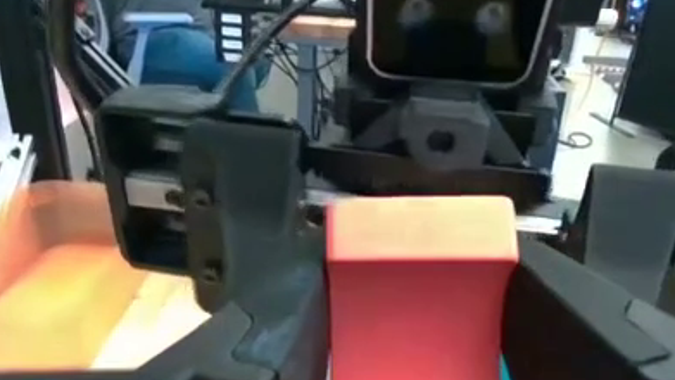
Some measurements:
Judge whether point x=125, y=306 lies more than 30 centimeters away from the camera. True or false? True.
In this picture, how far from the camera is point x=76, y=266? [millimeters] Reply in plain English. Looking through the camera, point x=76, y=266 is about 522 millimeters away.
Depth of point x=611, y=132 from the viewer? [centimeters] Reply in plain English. The distance between the lens and point x=611, y=132 is 335.5 centimeters.
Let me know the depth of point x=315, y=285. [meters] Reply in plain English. The estimated depth of point x=315, y=285 from the camera is 0.081 meters.
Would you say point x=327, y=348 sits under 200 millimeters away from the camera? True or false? True.
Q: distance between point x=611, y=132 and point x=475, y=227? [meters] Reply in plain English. Between point x=611, y=132 and point x=475, y=227, the distance is 3.671 meters.
